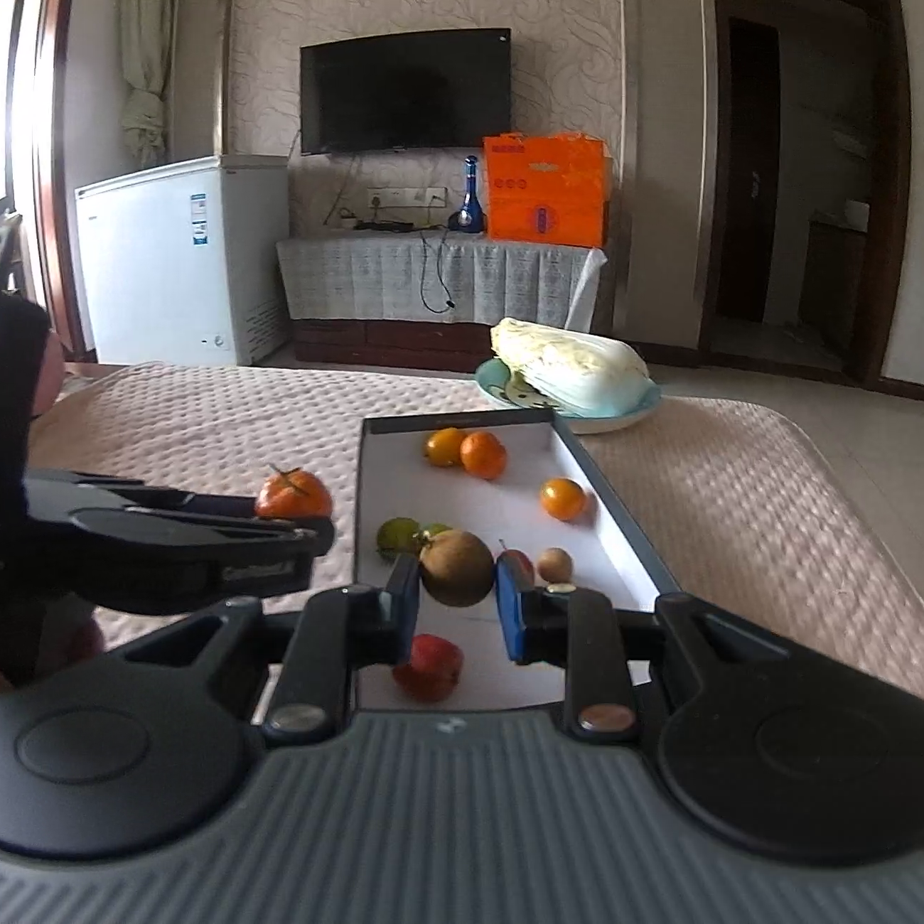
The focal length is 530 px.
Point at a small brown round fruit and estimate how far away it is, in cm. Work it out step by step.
Location: (457, 568)
Opposite edges: (456, 529), (456, 607)
Apparent span = 607 - 529 = 78 px
Real span ≈ 2.0 cm
Distance = focal length × real span / apparent span = 530 × 2.0 / 78 = 13.6 cm
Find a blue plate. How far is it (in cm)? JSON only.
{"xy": [631, 418], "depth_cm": 49.8}
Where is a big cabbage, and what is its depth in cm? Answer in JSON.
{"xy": [571, 365], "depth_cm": 51.8}
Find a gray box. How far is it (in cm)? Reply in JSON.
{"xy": [619, 515], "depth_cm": 33.5}
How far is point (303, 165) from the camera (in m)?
2.099
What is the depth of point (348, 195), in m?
2.143
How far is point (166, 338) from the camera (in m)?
1.902
